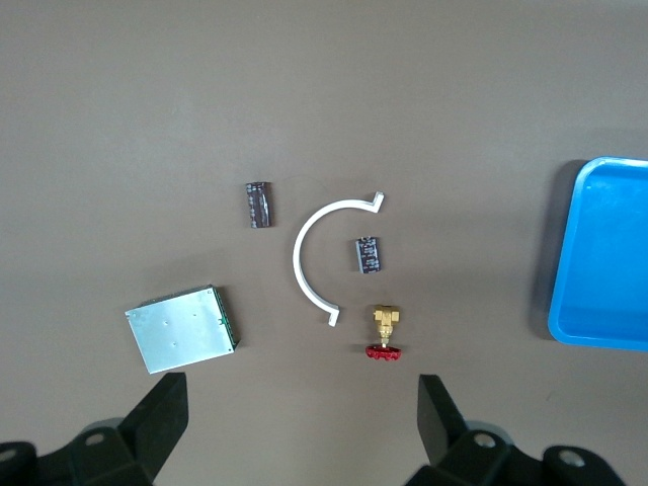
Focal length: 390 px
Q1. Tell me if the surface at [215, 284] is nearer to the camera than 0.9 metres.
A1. yes

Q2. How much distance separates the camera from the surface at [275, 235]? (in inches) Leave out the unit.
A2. 22.1

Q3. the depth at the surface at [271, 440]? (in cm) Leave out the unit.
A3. 61.5

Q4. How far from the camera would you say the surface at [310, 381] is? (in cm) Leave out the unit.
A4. 59.7

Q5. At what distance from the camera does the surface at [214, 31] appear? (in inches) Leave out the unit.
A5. 20.2

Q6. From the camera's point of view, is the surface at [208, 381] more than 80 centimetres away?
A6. no

